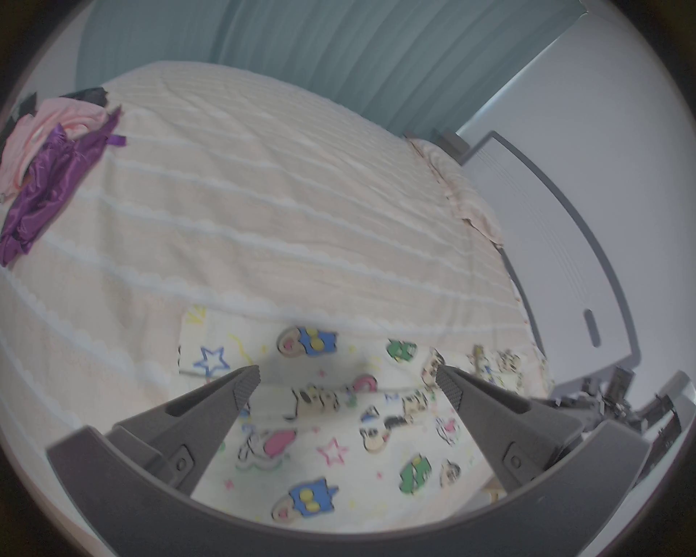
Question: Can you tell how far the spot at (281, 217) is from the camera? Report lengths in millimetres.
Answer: 234 millimetres

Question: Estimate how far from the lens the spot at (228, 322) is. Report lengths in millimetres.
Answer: 146 millimetres

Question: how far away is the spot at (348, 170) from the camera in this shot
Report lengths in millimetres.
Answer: 385 millimetres

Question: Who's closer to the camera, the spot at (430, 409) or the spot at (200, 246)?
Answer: The spot at (200, 246)

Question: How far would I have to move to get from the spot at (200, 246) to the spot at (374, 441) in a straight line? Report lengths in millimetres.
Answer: 264 millimetres

